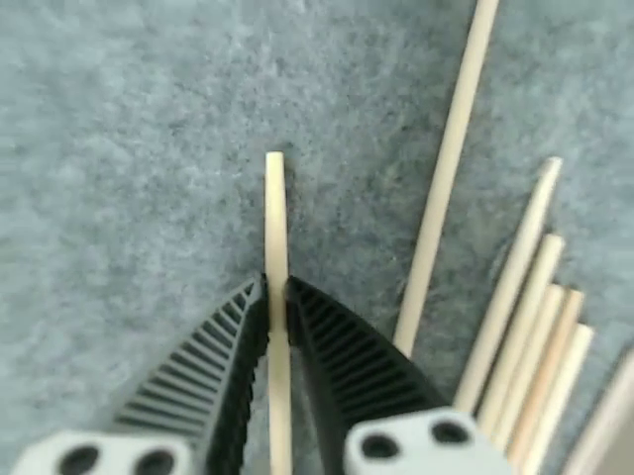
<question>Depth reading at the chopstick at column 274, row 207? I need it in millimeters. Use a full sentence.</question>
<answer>The camera is separated from the chopstick at column 274, row 207 by 123 mm.</answer>
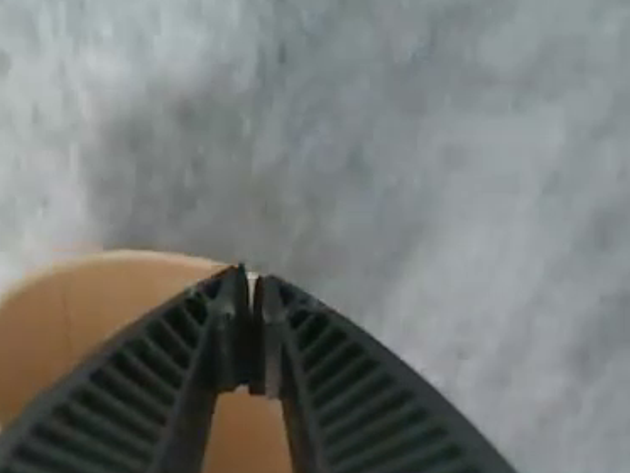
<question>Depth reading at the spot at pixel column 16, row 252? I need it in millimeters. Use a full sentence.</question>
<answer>The camera is separated from the spot at pixel column 16, row 252 by 171 mm.</answer>
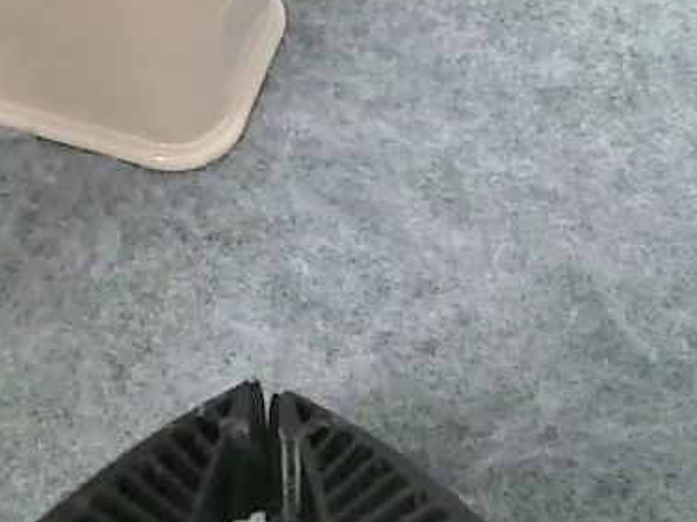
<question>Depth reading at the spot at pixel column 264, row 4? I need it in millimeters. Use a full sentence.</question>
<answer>The camera is separated from the spot at pixel column 264, row 4 by 221 mm.</answer>
